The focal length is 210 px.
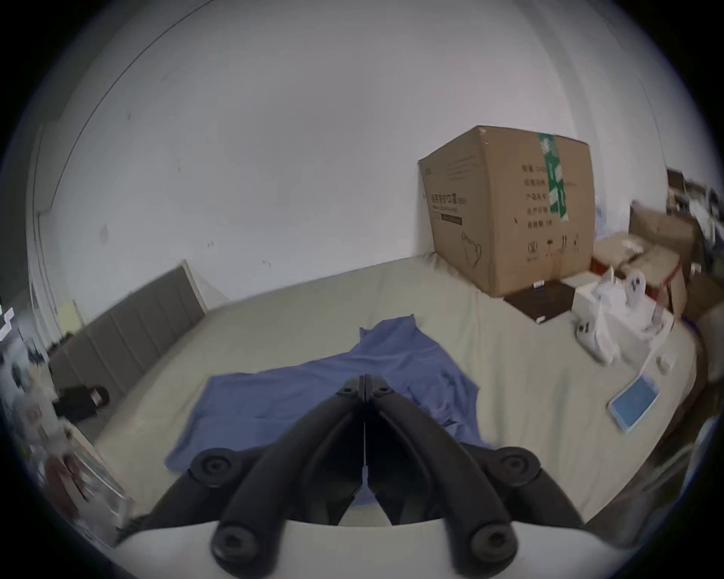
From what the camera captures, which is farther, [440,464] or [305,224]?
[305,224]

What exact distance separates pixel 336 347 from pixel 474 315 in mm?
377

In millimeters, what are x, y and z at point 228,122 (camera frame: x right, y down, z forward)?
(-750, -940, 797)

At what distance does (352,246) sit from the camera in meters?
1.11

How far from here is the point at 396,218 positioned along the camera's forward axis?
1.06 m

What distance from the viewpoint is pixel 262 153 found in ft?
2.95

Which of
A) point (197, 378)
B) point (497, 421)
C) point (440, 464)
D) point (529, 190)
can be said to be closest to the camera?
point (440, 464)

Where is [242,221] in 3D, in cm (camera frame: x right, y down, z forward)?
(-66.7, -38.0, 103.9)

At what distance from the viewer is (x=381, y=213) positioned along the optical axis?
1.05 meters

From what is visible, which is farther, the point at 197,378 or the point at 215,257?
the point at 215,257

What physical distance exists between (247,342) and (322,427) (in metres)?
0.74

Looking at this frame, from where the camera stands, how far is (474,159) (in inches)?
18.35

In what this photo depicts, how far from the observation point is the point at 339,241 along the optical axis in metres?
1.10

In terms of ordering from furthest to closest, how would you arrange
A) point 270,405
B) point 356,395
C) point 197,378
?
1. point 197,378
2. point 270,405
3. point 356,395

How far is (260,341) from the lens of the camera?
662mm

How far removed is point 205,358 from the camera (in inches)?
24.79

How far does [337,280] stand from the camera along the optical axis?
3.450 ft

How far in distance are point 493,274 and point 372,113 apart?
0.95 m

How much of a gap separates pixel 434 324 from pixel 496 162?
0.47 m

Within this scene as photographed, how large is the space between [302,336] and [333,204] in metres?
0.70

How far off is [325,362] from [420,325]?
10.31 inches

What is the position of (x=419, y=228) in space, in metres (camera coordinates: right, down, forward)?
(0.304, -0.326, 1.084)
